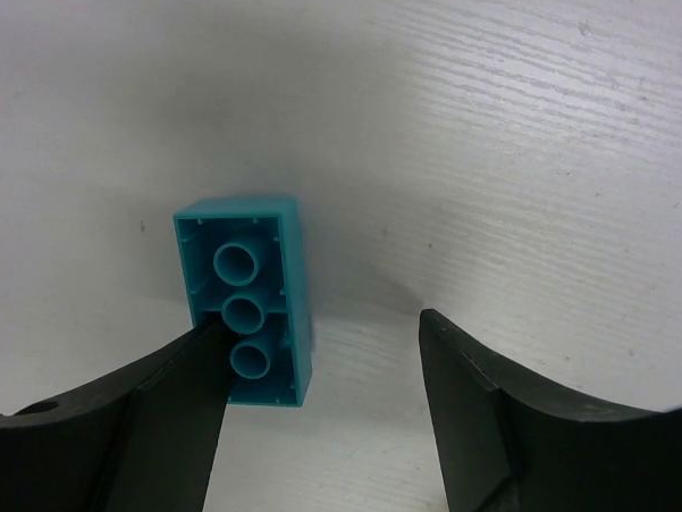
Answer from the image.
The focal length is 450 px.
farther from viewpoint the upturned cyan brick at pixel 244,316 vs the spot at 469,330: spot at 469,330
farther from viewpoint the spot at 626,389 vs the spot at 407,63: spot at 626,389
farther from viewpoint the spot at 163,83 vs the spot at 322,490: spot at 322,490
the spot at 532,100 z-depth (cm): 12.9
